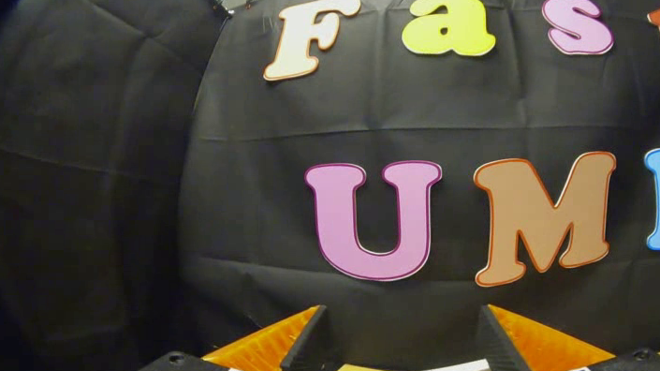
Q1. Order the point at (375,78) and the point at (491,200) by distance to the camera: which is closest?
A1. point at (491,200)

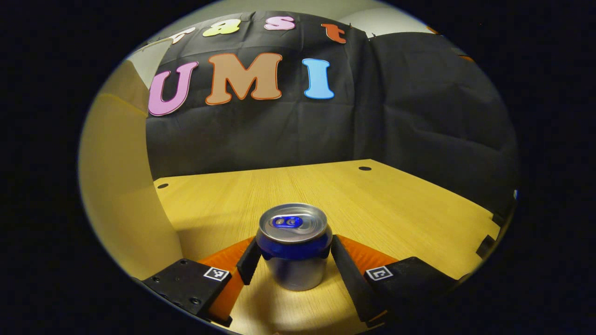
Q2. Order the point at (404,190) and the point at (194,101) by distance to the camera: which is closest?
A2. point at (404,190)

